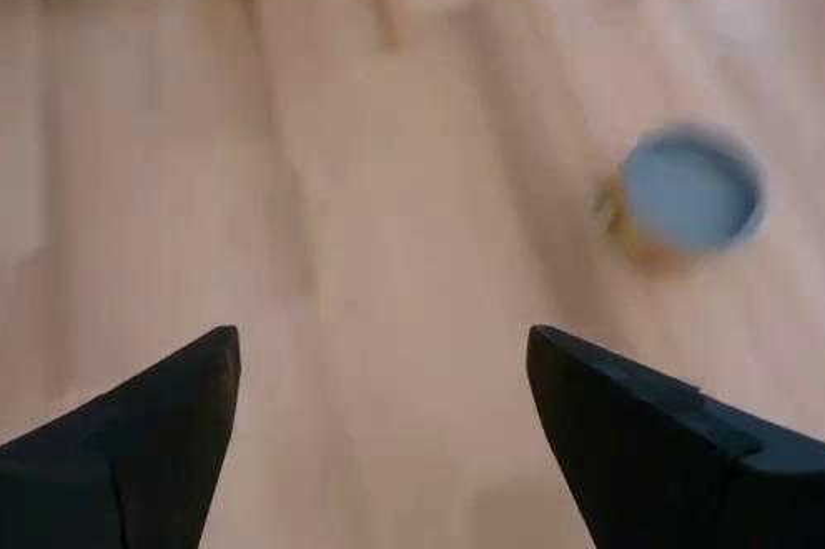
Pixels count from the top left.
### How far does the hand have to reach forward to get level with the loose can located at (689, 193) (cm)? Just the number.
15.4

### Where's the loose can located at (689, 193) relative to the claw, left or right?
right

